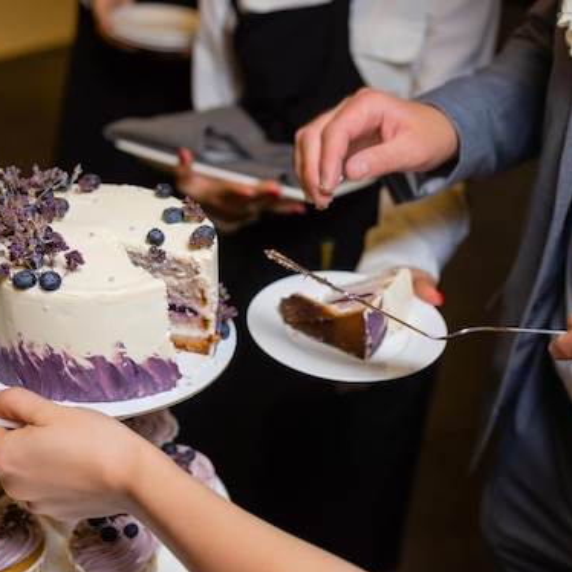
<question>What's your best estimate of how long the slice of cake on plate is?</question>
<answer>0.11m</answer>
<question>Width of the slice of cake on plate please.</question>
<answer>0.06m</answer>
<question>Pick the farther one: the slice of cake on plate or the white frosted cake @ (87, 285).</question>
<answer>The slice of cake on plate</answer>
